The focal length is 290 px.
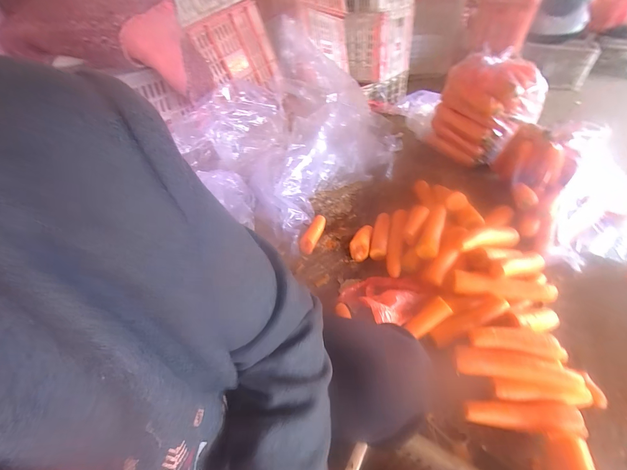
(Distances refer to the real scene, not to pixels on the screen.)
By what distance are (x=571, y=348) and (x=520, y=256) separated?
7.30 inches

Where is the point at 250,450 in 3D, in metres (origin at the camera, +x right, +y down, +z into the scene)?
(-0.047, 0.159, 0.217)

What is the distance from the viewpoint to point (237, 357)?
0.241m

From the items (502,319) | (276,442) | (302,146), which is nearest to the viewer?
(276,442)

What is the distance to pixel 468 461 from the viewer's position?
0.433 meters

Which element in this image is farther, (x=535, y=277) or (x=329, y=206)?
(x=329, y=206)

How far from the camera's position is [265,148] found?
84.6cm

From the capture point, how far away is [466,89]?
0.870 meters

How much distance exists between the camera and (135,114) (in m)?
0.150

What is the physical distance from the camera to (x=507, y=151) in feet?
2.774

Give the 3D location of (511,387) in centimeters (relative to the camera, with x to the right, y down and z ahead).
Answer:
(31.0, 23.9, 46.0)

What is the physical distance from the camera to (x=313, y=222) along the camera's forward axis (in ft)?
2.457

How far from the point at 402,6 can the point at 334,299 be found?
4.841 ft

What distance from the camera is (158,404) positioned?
0.554 ft

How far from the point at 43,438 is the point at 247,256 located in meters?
0.146

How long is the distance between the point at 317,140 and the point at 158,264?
0.672 metres

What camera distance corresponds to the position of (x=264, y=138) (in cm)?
86.4

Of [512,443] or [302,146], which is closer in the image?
[512,443]

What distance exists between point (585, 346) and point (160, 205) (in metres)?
0.734

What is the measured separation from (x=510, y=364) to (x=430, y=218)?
0.315m

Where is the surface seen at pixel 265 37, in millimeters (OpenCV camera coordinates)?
(-164, -671, 1000)

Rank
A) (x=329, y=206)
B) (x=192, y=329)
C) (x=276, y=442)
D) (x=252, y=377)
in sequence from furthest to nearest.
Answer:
(x=329, y=206) → (x=252, y=377) → (x=276, y=442) → (x=192, y=329)

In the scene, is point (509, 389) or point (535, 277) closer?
point (509, 389)
